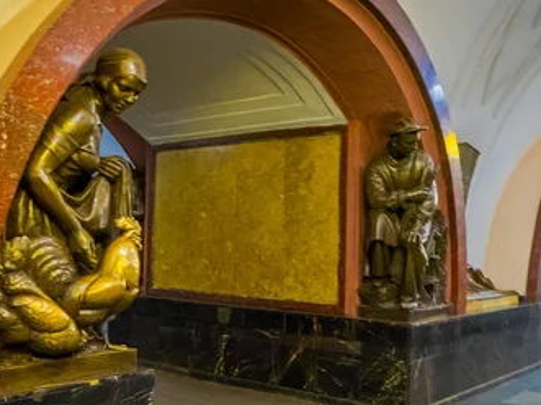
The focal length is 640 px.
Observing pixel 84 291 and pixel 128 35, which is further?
pixel 128 35

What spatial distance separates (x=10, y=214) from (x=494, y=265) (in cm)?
622

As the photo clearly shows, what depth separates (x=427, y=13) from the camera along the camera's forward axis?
17.1ft

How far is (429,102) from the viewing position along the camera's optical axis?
526cm

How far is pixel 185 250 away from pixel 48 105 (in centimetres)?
349

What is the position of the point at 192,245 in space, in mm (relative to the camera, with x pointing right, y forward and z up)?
(-718, 5840, -397)

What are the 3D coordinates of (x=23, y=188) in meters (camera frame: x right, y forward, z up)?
(-1.01, 2.60, 0.06)

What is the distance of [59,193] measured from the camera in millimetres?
2637

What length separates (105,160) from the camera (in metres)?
2.85

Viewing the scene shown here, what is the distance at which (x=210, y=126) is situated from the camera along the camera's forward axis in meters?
5.65

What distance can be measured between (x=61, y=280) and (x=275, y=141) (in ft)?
10.1

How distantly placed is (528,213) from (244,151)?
393cm

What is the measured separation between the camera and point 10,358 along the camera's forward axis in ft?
8.00

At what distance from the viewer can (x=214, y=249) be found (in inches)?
223

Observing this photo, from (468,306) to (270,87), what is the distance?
2.55 meters

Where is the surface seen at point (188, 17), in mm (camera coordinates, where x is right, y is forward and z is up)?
(-536, 4250, 1207)

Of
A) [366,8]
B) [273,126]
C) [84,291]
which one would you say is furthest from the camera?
[273,126]

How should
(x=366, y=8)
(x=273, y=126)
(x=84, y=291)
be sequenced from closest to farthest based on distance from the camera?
(x=84, y=291) < (x=366, y=8) < (x=273, y=126)

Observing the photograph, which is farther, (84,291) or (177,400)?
(177,400)

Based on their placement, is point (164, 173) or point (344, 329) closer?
point (344, 329)

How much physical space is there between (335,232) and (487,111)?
2.62 meters

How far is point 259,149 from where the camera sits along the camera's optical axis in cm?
548

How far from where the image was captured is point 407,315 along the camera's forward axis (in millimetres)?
4746
